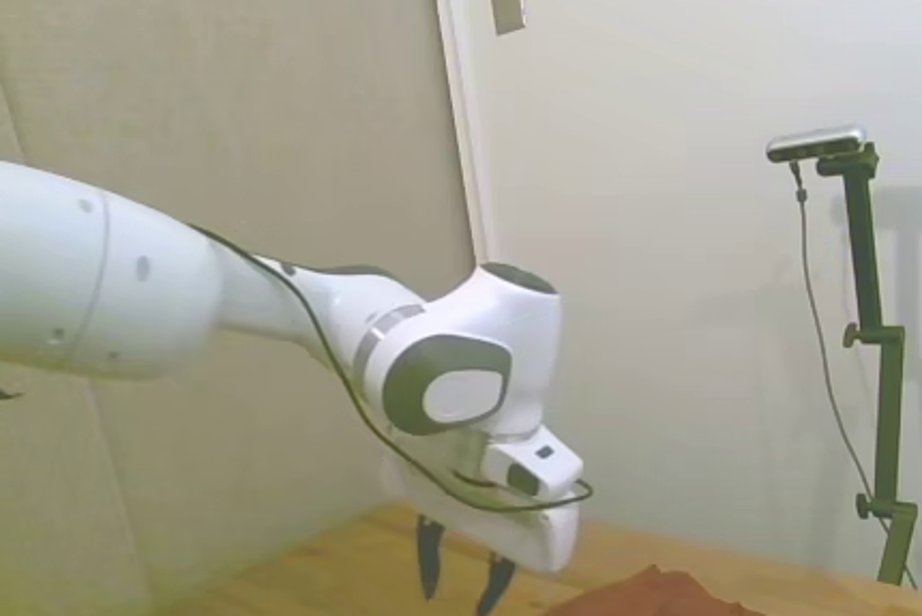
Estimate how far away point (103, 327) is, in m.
0.461
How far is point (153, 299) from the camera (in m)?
0.473
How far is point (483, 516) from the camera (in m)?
0.766
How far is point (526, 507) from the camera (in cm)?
73.9
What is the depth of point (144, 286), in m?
0.468
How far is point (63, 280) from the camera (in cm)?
44.1
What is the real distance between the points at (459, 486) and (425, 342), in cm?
19.3
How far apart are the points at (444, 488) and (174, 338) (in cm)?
33.5
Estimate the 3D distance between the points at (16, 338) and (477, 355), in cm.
30.2
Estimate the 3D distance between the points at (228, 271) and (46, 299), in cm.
16.3
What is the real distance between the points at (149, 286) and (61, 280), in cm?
4.4
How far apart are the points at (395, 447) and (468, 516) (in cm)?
9.7
